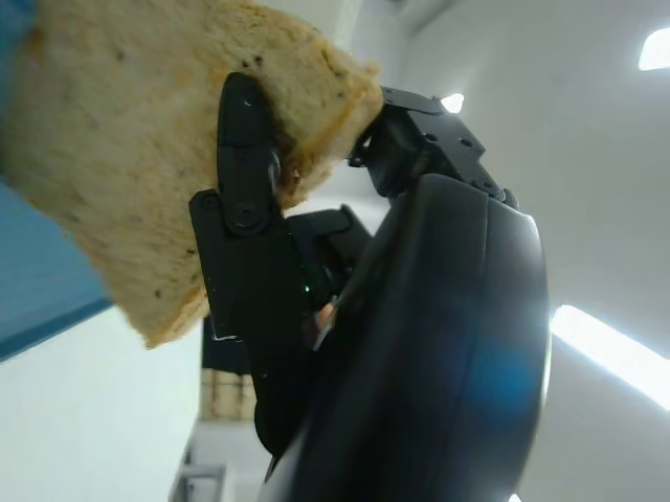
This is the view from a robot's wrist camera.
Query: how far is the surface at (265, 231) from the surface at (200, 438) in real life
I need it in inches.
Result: Roughly 169.1 inches.
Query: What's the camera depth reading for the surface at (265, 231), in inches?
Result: Looks like 3.0 inches.
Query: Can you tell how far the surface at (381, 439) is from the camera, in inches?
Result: That's 2.0 inches.
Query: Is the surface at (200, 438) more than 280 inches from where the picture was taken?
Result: no
